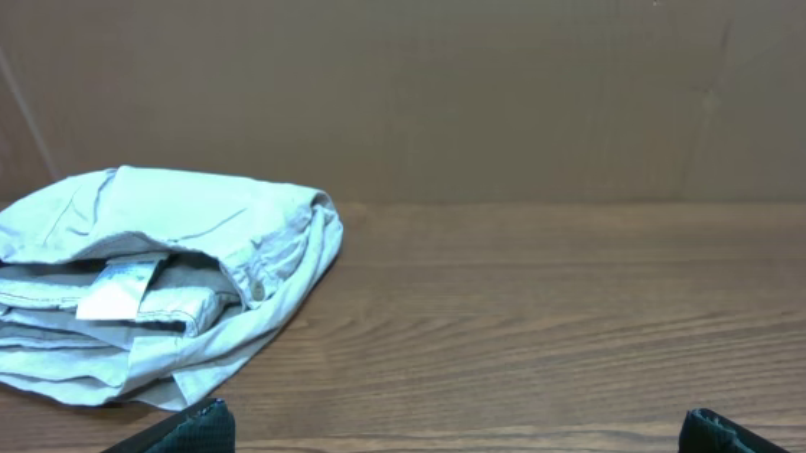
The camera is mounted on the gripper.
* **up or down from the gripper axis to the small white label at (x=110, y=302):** Down.
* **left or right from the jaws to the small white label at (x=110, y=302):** Left.
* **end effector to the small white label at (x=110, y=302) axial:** 213 mm.
